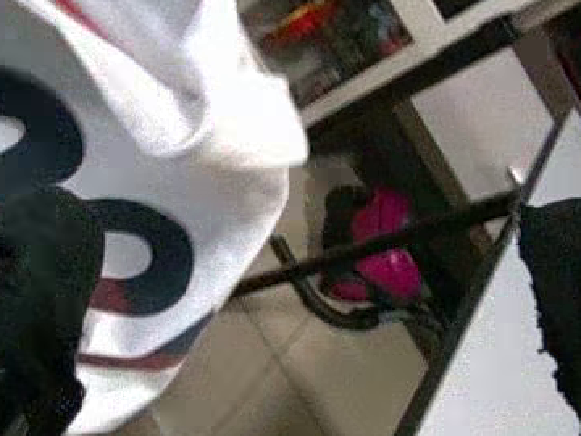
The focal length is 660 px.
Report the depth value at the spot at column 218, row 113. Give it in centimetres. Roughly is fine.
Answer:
Somewhere near 20 cm.
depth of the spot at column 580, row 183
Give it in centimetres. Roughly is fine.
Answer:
69 cm or so.
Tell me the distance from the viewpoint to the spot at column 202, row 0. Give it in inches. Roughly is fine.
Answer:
Maybe 8 in.
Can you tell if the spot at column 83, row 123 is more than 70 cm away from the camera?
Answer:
Nope.
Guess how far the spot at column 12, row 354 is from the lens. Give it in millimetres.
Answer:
It's roughly 67 mm from the lens.
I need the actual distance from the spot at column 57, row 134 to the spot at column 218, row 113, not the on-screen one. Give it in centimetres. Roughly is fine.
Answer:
Looks like 13 cm.
